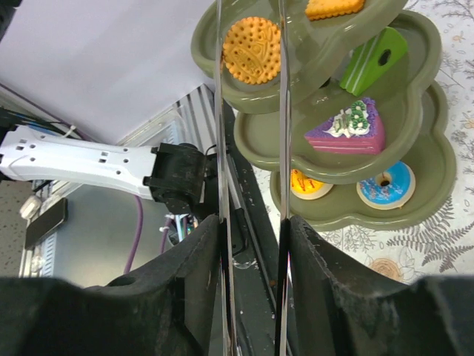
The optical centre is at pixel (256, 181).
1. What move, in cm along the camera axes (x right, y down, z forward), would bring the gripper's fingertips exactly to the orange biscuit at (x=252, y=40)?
-0.2, -9.8, 3.2
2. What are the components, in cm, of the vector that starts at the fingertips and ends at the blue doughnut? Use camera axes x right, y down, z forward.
15.8, 0.0, 23.9
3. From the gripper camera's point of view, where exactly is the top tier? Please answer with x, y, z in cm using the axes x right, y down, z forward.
5.0, -10.9, 24.5
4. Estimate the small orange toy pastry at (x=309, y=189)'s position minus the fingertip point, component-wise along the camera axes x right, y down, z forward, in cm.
7.4, -0.7, 29.6
